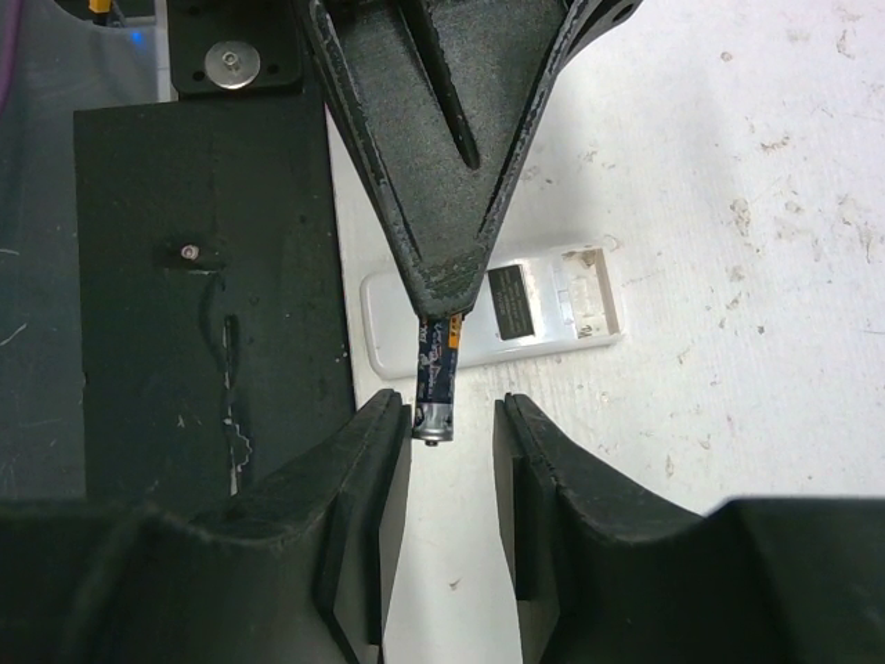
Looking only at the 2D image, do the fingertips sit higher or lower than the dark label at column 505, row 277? lower
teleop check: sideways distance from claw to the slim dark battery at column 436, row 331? 0.3 cm to the left
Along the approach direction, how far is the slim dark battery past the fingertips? 0.8 cm
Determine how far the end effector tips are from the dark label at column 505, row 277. 16.4 cm
